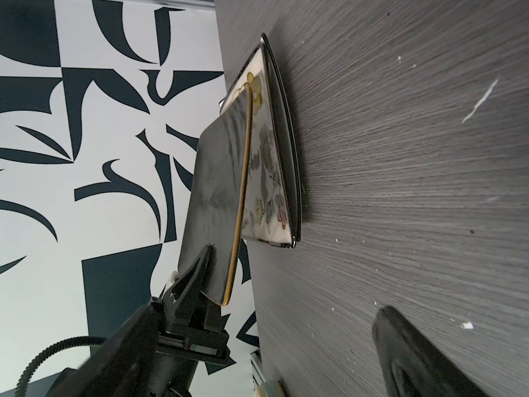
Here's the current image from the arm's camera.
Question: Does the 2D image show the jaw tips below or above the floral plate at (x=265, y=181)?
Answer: below

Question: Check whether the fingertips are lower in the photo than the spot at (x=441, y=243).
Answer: yes

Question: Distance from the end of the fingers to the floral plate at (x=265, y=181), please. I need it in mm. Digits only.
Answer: 248

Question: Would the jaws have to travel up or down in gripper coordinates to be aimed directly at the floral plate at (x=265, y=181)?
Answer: down

